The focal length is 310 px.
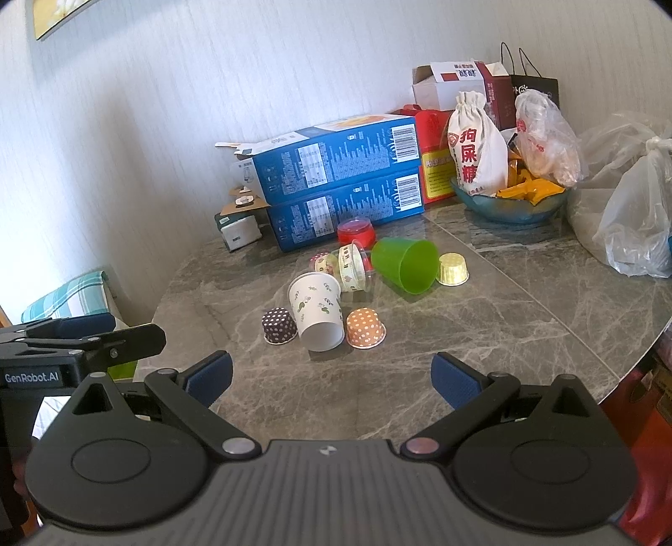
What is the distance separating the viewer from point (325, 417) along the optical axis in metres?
0.299

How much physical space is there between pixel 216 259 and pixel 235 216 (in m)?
0.112

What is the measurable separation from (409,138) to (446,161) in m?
0.121

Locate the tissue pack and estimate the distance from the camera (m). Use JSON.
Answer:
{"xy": [237, 229], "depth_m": 0.682}

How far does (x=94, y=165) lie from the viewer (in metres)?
0.630

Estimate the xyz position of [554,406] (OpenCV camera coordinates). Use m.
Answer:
(0.059, 0.033, 0.064)

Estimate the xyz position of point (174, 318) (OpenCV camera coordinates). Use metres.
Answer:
(-0.294, 0.067, 0.524)

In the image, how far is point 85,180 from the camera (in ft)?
2.101

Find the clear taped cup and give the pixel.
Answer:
[352,269]

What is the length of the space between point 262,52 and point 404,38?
1.268 ft

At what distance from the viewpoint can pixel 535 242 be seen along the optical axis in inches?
17.54

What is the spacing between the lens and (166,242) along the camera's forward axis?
0.796 meters

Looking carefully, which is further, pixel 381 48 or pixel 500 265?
pixel 381 48

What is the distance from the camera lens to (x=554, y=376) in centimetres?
25.4

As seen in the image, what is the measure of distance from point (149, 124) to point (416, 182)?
2.212 feet

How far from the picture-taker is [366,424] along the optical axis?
281mm

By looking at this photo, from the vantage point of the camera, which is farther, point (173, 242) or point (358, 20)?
point (173, 242)

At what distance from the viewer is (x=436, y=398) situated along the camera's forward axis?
28.4 cm

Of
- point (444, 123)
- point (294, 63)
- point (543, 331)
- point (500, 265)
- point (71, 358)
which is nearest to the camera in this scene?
point (71, 358)
